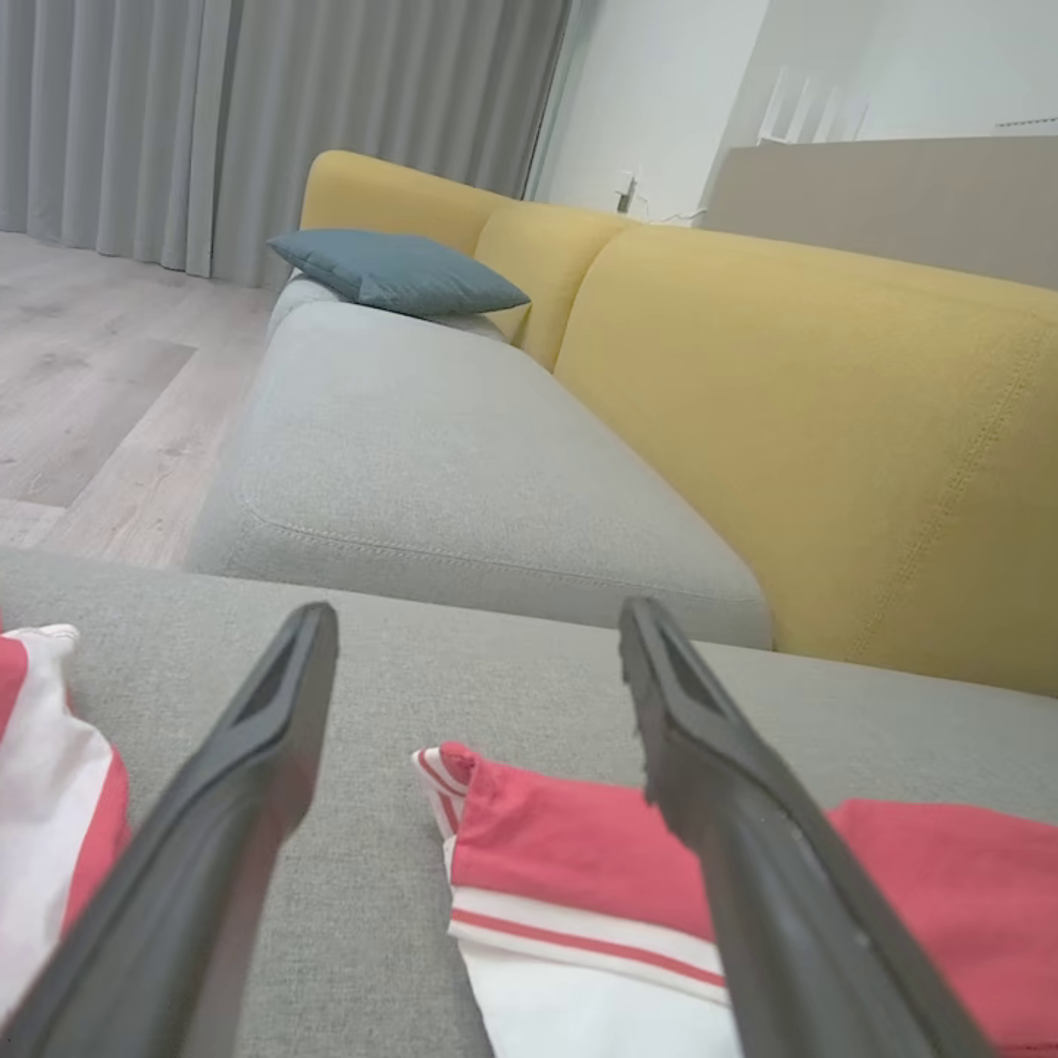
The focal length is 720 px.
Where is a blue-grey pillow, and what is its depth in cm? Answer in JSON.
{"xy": [397, 274], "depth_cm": 160.5}
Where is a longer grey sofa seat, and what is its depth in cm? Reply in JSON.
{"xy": [495, 681], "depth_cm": 38.4}
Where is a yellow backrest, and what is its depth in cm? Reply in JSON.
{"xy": [926, 428], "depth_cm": 63.9}
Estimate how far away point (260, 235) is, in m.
3.390
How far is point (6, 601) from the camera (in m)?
0.353
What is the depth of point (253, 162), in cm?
325.9
